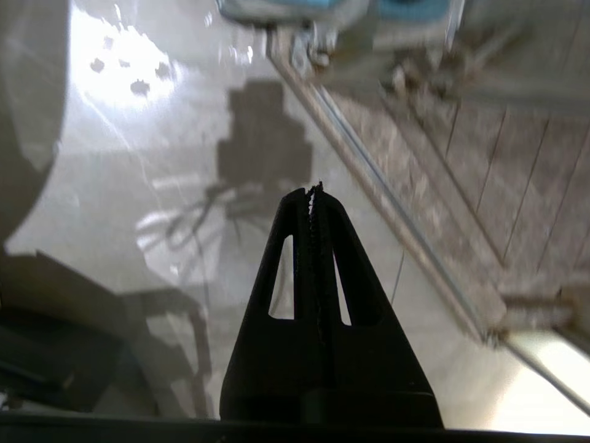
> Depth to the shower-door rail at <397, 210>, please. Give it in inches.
22.4
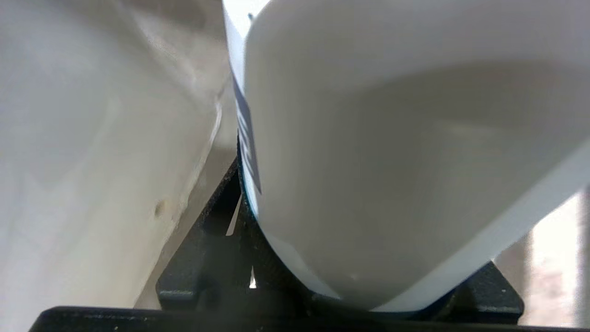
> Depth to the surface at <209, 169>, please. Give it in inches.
13.7
